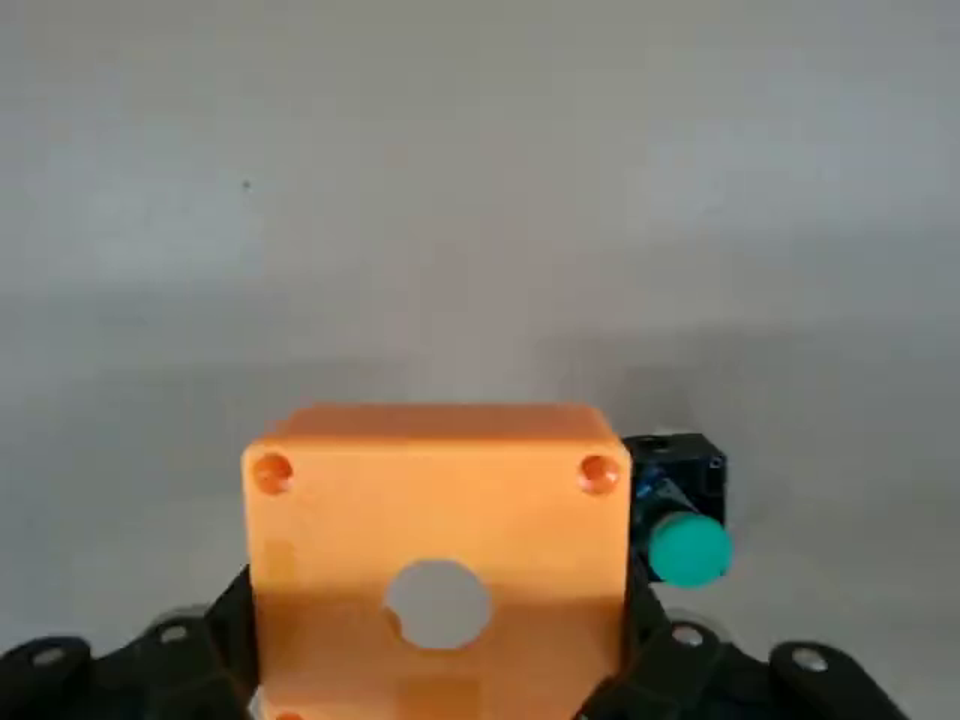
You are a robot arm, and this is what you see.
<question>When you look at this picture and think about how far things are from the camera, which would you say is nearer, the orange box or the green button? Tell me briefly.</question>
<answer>The orange box, it seems.</answer>
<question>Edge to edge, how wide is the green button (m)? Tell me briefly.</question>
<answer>Approximately 0.04 m.</answer>
